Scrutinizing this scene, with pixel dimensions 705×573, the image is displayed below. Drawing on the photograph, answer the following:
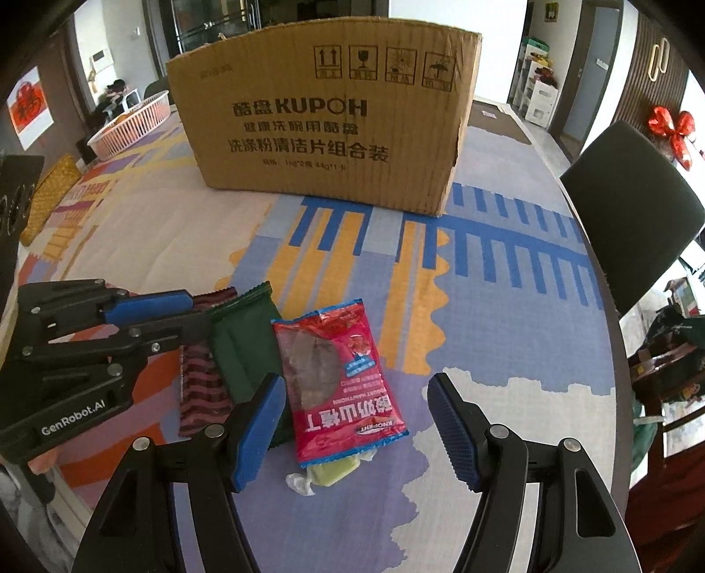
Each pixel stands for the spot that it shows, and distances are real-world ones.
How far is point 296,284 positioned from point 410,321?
7.7 centimetres

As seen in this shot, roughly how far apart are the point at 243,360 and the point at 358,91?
168 millimetres

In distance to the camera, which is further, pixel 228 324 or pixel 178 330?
pixel 228 324

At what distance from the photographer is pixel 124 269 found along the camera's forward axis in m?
0.189

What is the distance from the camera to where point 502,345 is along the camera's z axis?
152mm

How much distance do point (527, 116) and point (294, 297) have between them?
11.900 ft

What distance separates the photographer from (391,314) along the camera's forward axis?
16.4 cm

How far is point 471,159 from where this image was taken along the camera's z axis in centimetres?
26.0

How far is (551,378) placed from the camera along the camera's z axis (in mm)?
139

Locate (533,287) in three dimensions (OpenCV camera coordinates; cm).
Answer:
(13.3, -1.2, 17.3)

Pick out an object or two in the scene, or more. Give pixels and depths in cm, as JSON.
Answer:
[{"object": "green packet", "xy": [240, 348], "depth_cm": 13.7}, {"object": "patterned tablecloth", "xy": [463, 309], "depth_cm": 16.5}, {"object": "cardboard box", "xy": [326, 119], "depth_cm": 14.7}, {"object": "red packet", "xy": [342, 379], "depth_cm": 12.5}, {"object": "striped brown packet", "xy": [201, 388], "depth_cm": 13.2}, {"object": "pale-green sweet", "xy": [331, 472], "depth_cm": 11.1}]

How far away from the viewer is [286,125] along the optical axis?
0.513 feet

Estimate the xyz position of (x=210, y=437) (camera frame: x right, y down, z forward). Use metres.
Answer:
(-0.045, 0.041, 0.068)

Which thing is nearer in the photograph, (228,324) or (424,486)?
(424,486)

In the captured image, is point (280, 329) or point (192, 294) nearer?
point (280, 329)

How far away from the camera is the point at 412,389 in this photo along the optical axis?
141mm

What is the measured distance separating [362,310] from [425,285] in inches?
1.91

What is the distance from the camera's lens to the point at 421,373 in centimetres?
14.5
